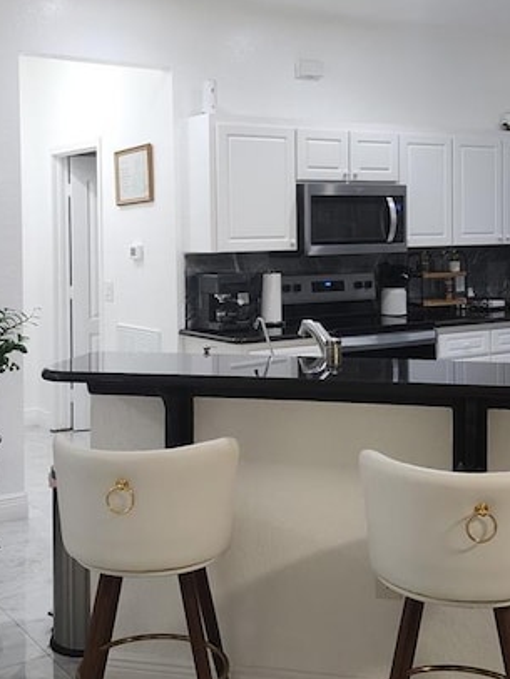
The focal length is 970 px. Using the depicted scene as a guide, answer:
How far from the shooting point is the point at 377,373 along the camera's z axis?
9.22ft

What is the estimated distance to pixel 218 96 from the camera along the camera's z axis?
5531 millimetres

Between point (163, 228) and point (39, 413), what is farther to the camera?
point (39, 413)

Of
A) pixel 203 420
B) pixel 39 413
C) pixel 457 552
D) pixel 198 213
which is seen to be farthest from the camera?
pixel 39 413

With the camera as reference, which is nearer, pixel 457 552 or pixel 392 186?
pixel 457 552

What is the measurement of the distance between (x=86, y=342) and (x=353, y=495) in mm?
4358

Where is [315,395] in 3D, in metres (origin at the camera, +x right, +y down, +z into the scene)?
(0.17, 0.15, 2.75)

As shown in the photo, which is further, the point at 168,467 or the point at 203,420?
the point at 203,420

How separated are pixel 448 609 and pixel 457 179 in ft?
13.0

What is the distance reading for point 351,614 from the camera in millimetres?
2904

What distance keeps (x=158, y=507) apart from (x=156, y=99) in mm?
3590

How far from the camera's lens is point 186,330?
5.53 metres

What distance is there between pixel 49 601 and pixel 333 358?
170 centimetres

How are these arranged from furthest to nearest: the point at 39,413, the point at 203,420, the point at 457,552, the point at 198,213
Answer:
the point at 39,413 > the point at 198,213 > the point at 203,420 > the point at 457,552

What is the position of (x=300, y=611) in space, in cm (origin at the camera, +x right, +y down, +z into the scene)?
(13, 79, 295)

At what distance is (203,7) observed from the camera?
5.39 m

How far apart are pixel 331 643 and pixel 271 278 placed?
2.99m

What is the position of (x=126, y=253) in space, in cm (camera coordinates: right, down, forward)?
(-80, -54, 601)

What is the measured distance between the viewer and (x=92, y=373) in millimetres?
2871

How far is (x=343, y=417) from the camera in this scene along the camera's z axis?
2.83 metres

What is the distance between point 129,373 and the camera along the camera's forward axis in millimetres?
2851

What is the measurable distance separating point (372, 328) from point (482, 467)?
3.10m

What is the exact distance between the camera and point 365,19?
19.8 ft
